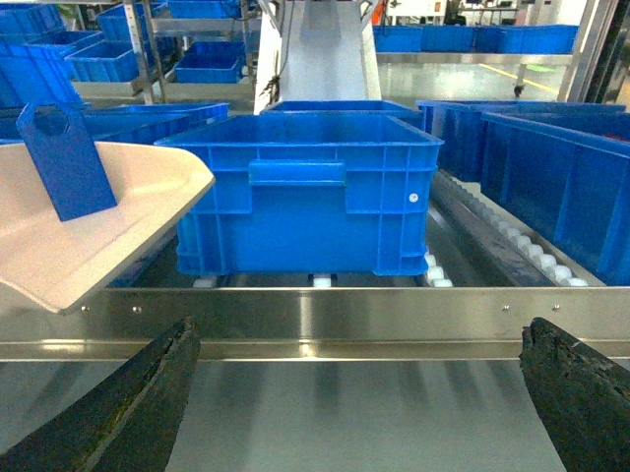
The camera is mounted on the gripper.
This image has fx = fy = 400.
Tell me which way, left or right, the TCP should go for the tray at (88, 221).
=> Left.
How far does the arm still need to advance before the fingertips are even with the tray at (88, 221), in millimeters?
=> About 219 mm.
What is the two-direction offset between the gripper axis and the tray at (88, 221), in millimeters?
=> Left 211 mm; down 81 mm.
